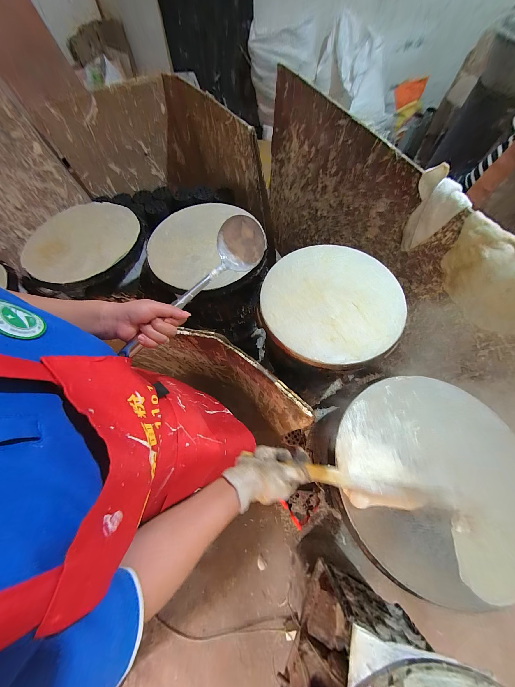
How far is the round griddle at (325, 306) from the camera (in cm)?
59.9
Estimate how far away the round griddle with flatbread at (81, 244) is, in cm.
74.4
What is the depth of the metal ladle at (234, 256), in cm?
38.1
